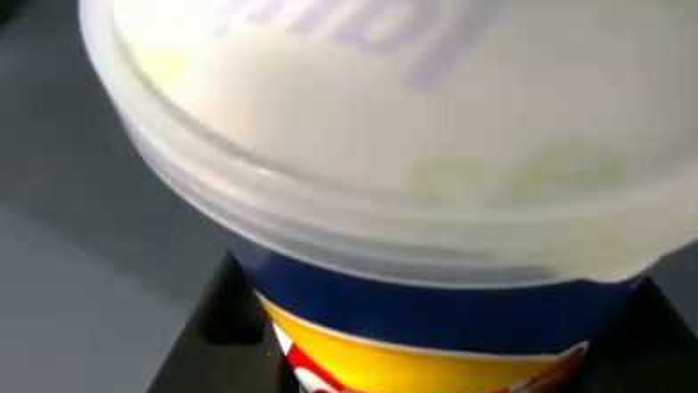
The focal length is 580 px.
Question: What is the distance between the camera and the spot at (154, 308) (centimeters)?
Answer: 26.1 cm

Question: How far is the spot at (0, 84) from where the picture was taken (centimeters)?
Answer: 33.9 cm

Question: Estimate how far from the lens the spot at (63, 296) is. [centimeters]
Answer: 26.5 cm

